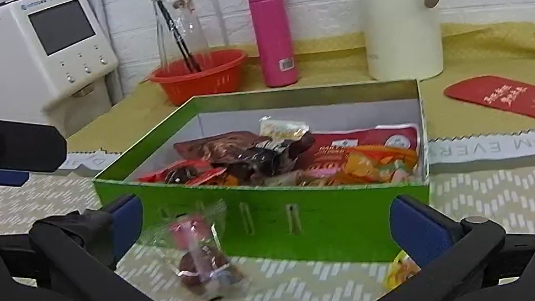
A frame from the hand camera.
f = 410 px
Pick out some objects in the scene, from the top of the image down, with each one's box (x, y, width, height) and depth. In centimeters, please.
1. orange plastic basket: [150, 49, 97, 58]; 68.9 cm
2. green cardboard box: [94, 81, 335, 181]; 26.8 cm
3. clear plastic snack packet: [259, 116, 51, 25]; 48.4 cm
4. red snack packet: [297, 124, 122, 44]; 42.2 cm
5. red snack packet: [138, 160, 88, 26]; 36.2 cm
6. clear plastic snack packet: [150, 202, 95, 98]; 27.3 cm
7. yellow snack packet: [385, 251, 35, 38]; 24.4 cm

